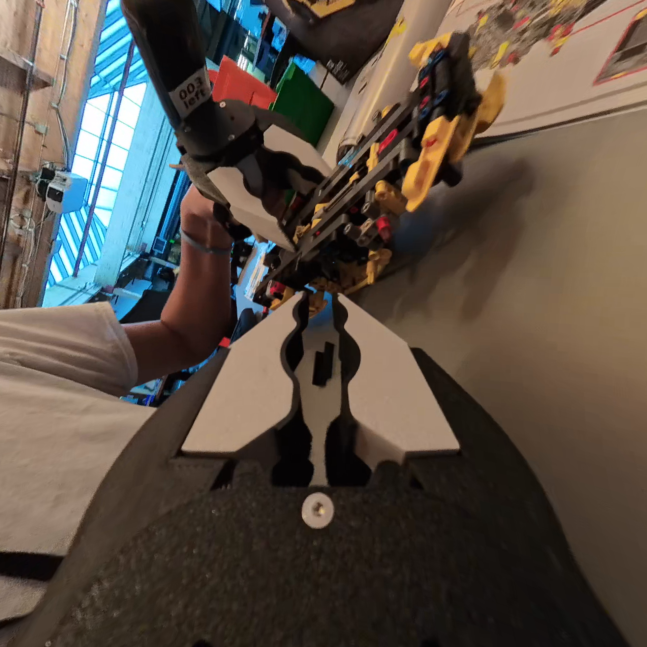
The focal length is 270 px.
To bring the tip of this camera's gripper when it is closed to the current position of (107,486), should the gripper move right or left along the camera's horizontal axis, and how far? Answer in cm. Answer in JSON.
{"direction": "left", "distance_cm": 4.4}

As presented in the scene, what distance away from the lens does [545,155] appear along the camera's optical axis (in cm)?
13.6

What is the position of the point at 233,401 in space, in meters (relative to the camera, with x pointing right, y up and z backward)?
(-0.025, -0.022, -0.076)

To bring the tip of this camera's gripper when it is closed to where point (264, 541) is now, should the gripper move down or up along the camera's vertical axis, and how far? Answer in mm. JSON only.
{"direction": "down", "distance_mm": 52}

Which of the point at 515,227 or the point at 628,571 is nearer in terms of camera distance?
the point at 628,571

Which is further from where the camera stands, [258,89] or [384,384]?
[258,89]

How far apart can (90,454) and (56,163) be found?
590.9 centimetres

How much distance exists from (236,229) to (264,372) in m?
0.218

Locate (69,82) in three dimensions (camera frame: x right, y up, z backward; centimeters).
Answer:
(-348.2, 330.6, -372.7)

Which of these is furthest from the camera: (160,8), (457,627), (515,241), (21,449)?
(21,449)

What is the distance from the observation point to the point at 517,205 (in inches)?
5.51

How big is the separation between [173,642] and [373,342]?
0.264ft

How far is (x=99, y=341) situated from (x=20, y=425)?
0.393 ft

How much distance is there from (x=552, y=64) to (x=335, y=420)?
25.1cm

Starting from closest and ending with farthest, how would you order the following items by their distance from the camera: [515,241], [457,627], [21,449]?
[457,627] < [515,241] < [21,449]

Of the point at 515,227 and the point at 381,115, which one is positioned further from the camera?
the point at 381,115

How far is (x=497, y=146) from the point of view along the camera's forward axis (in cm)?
16.4

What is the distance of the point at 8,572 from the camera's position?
0.629 feet

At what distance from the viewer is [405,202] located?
14.4 centimetres

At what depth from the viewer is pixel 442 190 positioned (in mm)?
192

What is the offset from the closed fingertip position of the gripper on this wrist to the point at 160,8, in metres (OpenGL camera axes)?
(-0.100, 0.180, -0.016)

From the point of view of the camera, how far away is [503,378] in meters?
0.119

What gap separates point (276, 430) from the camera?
0.223 feet

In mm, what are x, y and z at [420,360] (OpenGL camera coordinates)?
(32, -12, -90)

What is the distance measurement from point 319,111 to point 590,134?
540 mm

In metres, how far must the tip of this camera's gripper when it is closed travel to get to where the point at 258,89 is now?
1.144

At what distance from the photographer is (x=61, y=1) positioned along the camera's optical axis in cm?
330.5
